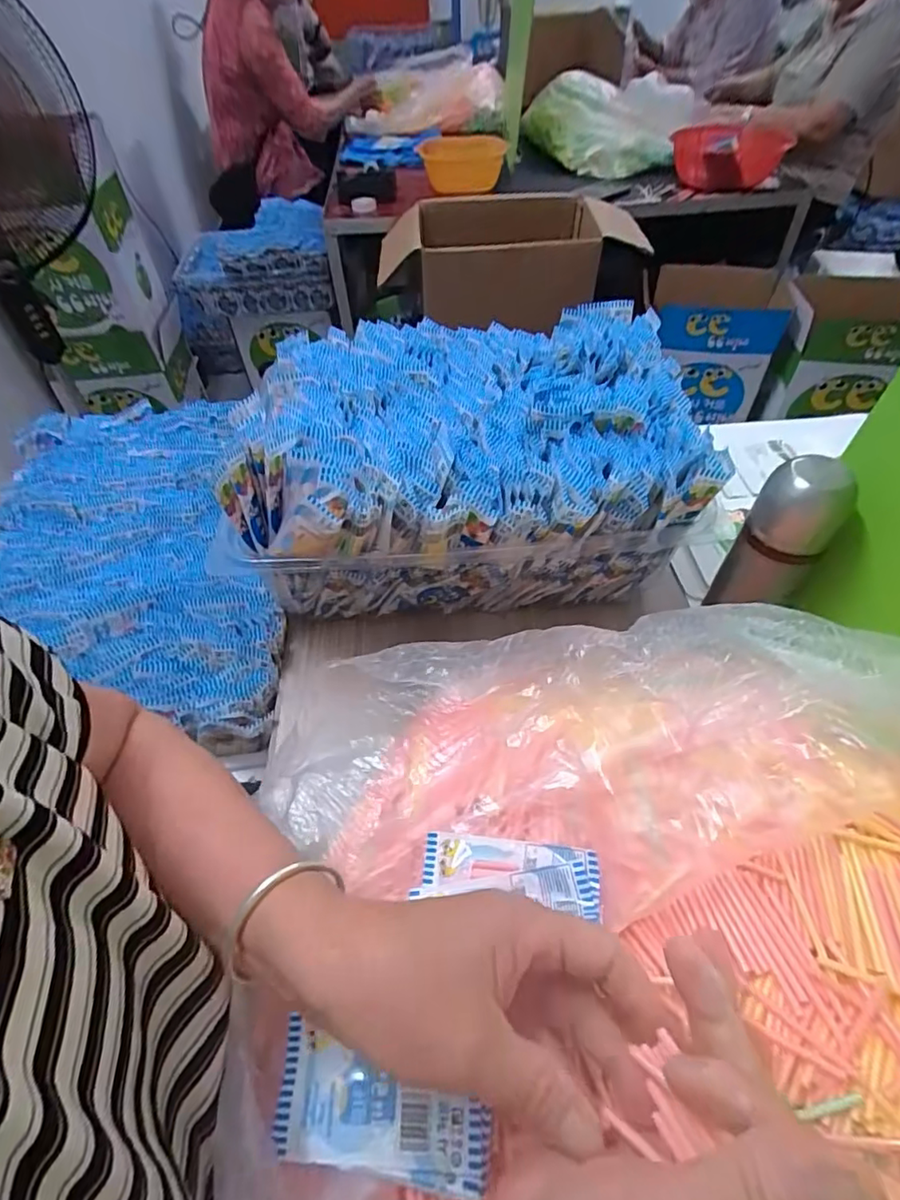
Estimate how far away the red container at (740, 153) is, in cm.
138.9
